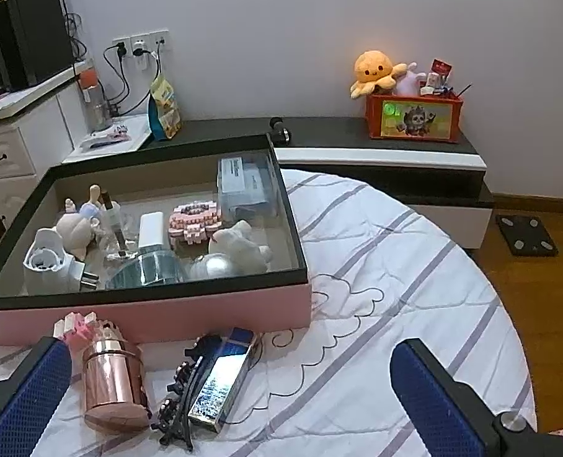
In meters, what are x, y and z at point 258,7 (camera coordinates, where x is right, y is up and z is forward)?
(-0.060, 0.802, 1.222)

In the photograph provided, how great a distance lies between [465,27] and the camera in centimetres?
117.8

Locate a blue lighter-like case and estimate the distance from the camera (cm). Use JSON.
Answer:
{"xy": [224, 380], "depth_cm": 23.8}

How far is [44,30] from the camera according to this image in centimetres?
107.9

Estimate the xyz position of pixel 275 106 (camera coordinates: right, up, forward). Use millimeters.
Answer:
(-15, 477, 1447)

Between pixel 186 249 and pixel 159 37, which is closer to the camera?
pixel 186 249

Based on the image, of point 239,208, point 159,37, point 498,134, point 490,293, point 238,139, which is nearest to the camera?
point 490,293

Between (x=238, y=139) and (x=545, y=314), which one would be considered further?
(x=545, y=314)

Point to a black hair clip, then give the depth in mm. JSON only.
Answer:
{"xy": [175, 395], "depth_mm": 241}

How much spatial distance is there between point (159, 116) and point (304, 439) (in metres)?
1.294

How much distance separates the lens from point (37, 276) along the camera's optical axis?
271 mm

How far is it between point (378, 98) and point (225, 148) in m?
0.906

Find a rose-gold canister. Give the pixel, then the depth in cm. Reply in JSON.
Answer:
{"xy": [114, 383], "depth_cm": 20.5}

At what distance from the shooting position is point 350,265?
0.333 meters

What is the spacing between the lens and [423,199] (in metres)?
1.187

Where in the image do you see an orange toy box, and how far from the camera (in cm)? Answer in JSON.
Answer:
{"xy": [411, 117], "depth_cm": 121.0}

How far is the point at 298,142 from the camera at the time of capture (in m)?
1.257

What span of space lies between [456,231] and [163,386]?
122.4cm

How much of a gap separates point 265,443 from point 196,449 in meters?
0.044

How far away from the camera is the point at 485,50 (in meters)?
1.218

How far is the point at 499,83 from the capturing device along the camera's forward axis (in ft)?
4.207
